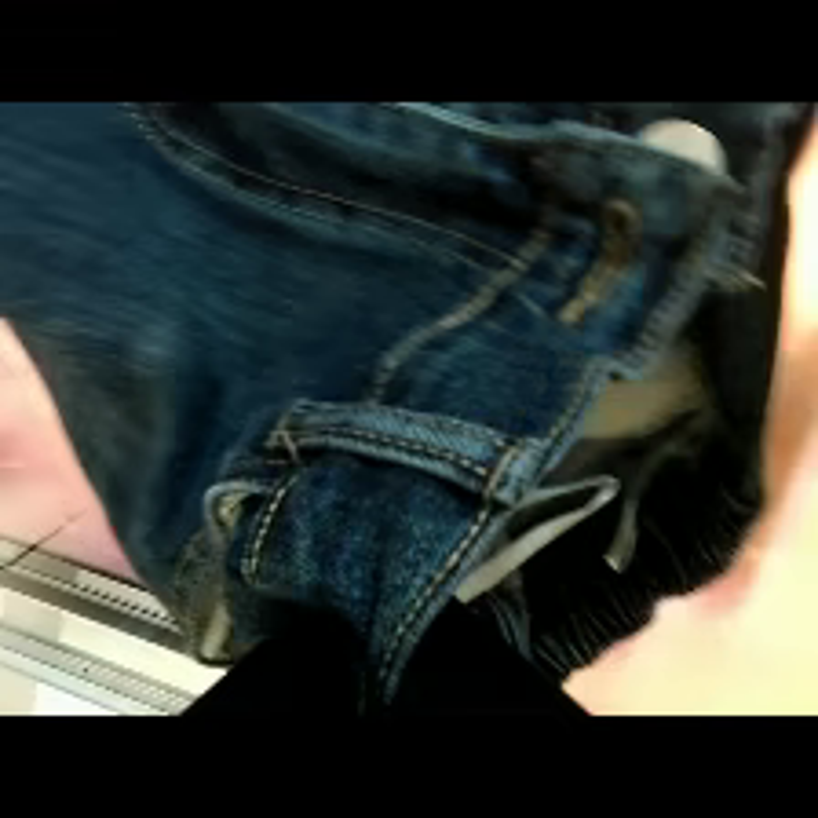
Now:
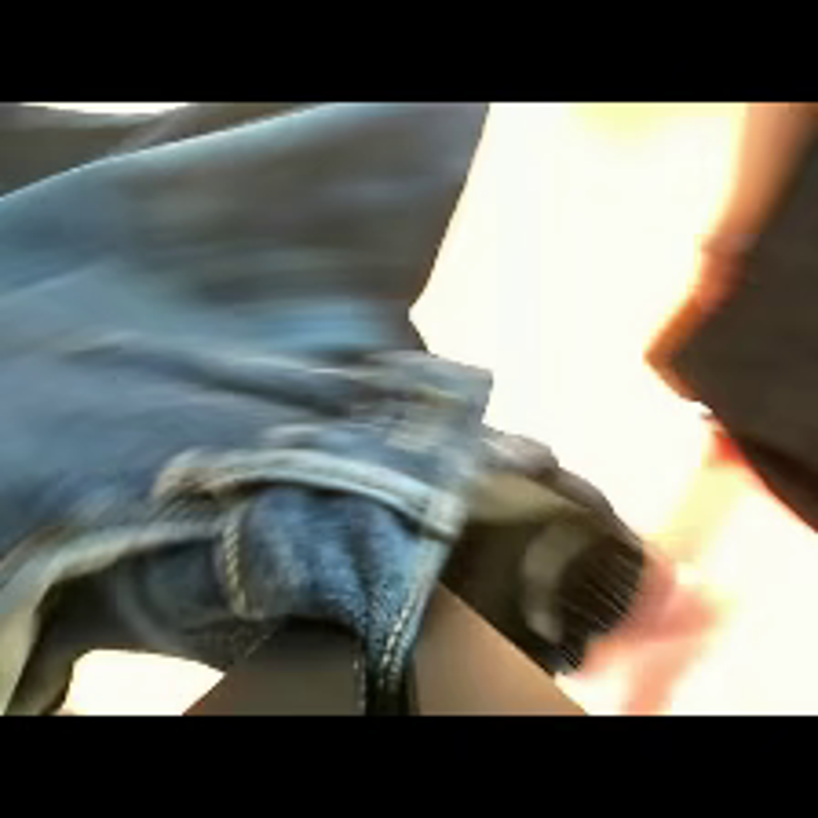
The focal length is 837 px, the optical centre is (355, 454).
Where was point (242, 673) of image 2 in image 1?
on the gripper
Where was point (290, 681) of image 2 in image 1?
on the gripper
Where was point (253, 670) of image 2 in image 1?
on the gripper
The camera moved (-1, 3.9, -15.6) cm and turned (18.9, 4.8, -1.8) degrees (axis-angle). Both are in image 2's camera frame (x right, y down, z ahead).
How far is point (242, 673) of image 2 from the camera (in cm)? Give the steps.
In image 1: it moves with the camera, so can't triangulate
Depth by eye ≈ 13.7 cm
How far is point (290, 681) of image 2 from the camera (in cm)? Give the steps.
In image 1: it moves with the camera, so can't triangulate
Depth by eye ≈ 13.5 cm
